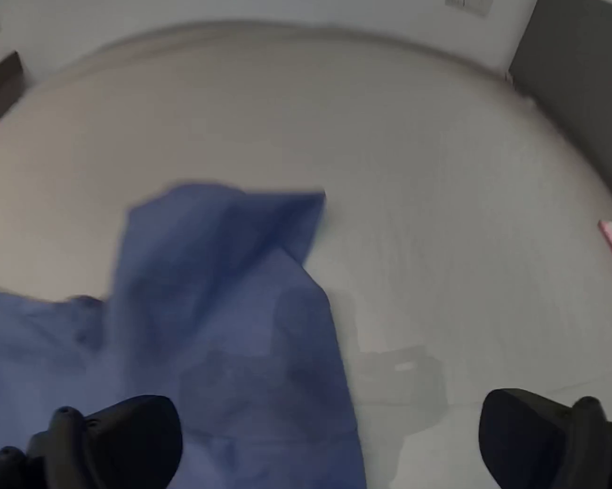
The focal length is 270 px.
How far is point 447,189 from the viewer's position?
262 mm

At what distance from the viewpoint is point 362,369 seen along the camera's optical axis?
0.513 ft

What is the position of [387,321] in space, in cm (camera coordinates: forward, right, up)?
(17.6, 5.7, -5.4)

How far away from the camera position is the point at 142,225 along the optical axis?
180 millimetres

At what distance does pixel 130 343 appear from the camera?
154 mm

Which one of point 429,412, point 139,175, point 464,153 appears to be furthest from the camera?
point 464,153

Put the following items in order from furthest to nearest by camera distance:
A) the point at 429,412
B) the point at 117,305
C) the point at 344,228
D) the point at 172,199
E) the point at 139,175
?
1. the point at 139,175
2. the point at 344,228
3. the point at 172,199
4. the point at 117,305
5. the point at 429,412

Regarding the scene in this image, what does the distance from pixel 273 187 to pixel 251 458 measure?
21.5cm

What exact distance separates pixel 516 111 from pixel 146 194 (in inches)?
30.39

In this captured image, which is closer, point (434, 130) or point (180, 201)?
point (180, 201)

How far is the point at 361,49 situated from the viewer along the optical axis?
555mm

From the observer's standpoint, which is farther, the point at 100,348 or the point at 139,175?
the point at 139,175

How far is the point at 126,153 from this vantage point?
0.907 feet

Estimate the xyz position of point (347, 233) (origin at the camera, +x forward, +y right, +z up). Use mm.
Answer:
(218, 34, 9)

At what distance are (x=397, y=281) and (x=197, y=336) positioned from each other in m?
0.149

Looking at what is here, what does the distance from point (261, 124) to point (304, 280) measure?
0.719 ft

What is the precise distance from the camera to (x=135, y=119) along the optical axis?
325 millimetres

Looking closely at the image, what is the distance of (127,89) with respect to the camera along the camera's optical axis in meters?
0.401

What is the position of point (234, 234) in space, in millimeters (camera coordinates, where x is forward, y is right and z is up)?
(187, -51, 7)

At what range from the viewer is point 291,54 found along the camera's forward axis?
1.586ft

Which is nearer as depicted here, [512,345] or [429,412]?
[429,412]

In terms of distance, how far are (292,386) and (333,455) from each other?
50 millimetres

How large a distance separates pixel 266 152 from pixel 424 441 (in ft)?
0.956
